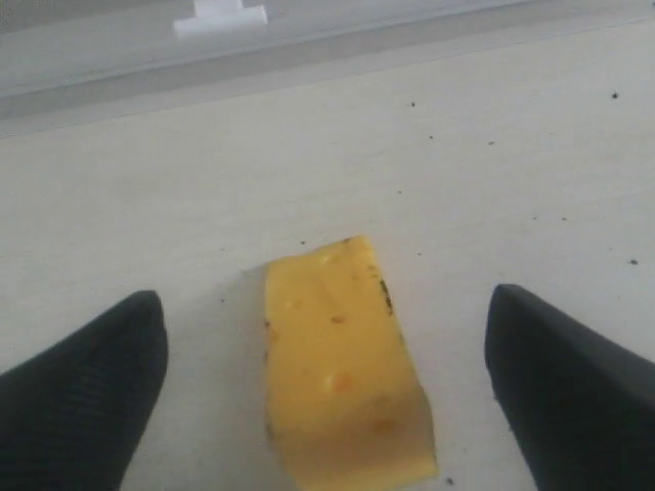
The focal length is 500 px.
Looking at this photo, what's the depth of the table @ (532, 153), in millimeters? 168 mm
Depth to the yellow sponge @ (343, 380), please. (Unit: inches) 3.9 in
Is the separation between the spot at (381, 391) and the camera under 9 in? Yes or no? yes
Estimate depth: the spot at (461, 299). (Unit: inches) 5.8 in
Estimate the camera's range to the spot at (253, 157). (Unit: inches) 7.0 in
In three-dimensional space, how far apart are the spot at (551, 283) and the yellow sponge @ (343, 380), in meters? 0.080 m
